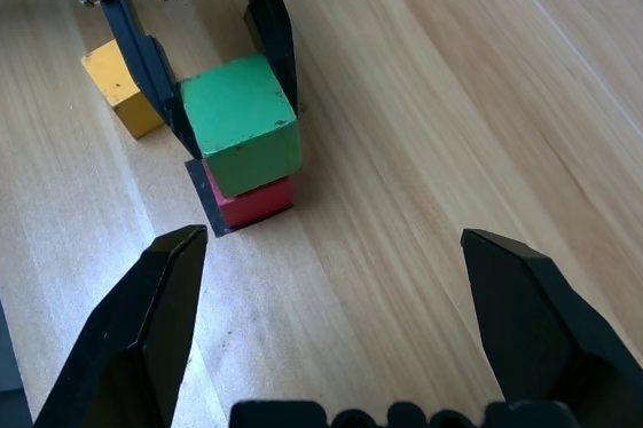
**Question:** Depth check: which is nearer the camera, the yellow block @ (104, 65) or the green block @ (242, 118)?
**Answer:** green block

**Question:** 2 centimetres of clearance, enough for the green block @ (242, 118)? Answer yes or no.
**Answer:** No.

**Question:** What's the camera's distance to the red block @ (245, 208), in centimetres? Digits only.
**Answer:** 24.5

